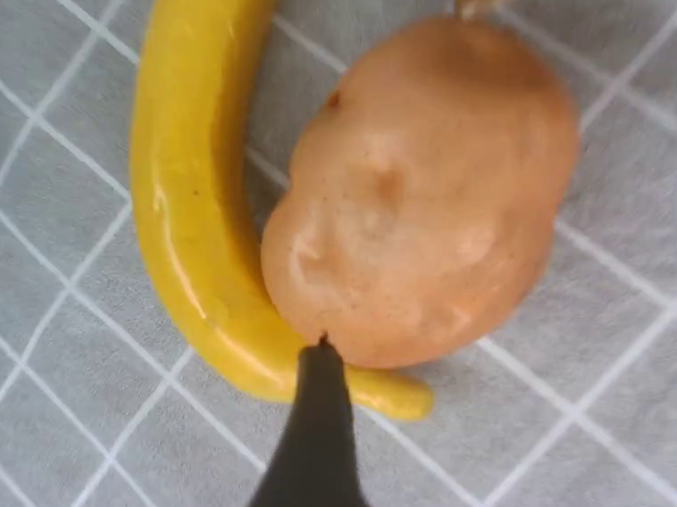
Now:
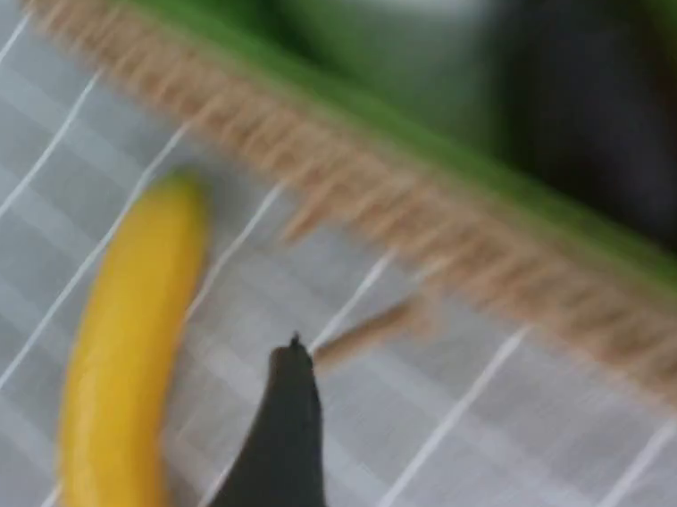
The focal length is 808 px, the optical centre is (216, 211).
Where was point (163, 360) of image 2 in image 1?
[252, 40]
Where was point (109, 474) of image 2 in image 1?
[194, 168]
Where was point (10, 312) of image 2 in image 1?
[57, 10]
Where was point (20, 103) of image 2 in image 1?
out of view
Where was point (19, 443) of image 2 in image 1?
[79, 156]
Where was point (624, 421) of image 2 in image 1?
out of view
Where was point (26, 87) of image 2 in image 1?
out of view
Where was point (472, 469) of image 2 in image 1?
[628, 147]
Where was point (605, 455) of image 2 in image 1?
out of view
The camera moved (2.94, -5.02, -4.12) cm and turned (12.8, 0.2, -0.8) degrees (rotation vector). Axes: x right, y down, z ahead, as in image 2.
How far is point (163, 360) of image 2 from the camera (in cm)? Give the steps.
Match in image 1: (252, 40)
Lens distortion: small
Corrected for the turn = (252, 40) rotated by (-12.8, -0.2, 0.8) degrees = (250, 223)
Parallax in y = 223 - 360 = -137 px
Pixels from centre = 223 - 211 = 12 px
Depth = (focal length * move down - pixels from centre * move ahead) / parallax = (808 * (-5.02) - 12 * (-4.12)) / (-137) = (-4056.16 - (-49.44)) / (-137) = -4006.72 / (-137) = 29.2 cm
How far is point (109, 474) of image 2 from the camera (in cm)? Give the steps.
Match in image 1: (194, 168)
Lens distortion: small
Corrected for the turn = (194, 168) rotated by (-12.8, -0.2, 0.8) degrees = (190, 350)
Parallax in y = 350 - 474 = -124 px
Pixels from centre = 350 - 211 = 139 px
Depth = (focal length * move down - pixels from centre * move ahead) / parallax = (808 * (-5.02) - 139 * (-4.12)) / (-124) = (-4056.16 - (-572.68)) / (-124) = -3483.48 / (-124) = 28.1 cm
